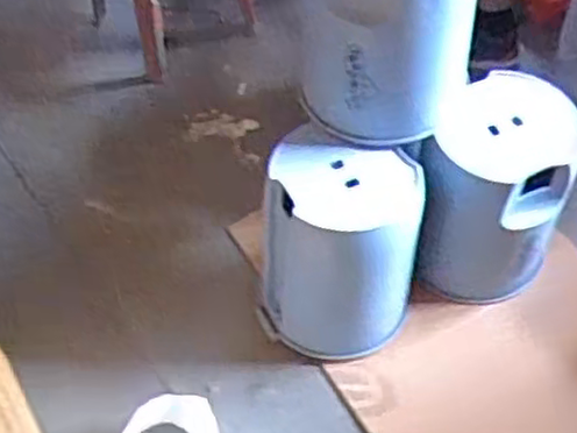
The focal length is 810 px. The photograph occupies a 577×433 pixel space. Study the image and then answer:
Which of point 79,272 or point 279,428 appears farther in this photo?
point 79,272

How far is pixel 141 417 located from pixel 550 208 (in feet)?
2.510

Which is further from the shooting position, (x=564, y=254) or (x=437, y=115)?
(x=564, y=254)

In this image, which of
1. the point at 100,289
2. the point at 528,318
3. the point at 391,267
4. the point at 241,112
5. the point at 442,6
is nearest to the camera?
the point at 442,6

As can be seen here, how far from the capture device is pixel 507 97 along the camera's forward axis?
133.7cm

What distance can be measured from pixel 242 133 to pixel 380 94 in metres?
0.717

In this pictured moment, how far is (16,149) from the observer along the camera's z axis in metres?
1.856

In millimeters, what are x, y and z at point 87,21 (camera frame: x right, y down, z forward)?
(-577, -561, 2320)

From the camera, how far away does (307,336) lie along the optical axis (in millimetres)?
1416

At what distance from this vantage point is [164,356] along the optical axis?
1.780 meters

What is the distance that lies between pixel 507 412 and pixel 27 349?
3.301 ft

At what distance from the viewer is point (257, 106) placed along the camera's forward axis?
2120mm

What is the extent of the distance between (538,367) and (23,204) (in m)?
1.158

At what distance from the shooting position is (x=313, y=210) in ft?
4.042

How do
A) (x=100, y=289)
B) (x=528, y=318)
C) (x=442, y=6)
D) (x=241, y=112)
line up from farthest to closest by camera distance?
(x=241, y=112) → (x=100, y=289) → (x=528, y=318) → (x=442, y=6)

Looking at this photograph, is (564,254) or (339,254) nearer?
(339,254)

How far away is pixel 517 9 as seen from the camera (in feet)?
6.472

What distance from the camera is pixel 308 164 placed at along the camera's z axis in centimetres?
128.6

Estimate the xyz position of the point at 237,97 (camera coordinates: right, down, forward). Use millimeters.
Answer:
(-131, -307, 2090)

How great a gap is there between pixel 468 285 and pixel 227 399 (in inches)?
18.85

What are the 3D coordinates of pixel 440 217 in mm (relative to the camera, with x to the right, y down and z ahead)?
(255, 1, 1371)

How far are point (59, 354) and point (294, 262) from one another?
2.430 feet

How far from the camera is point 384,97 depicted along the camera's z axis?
1251 mm
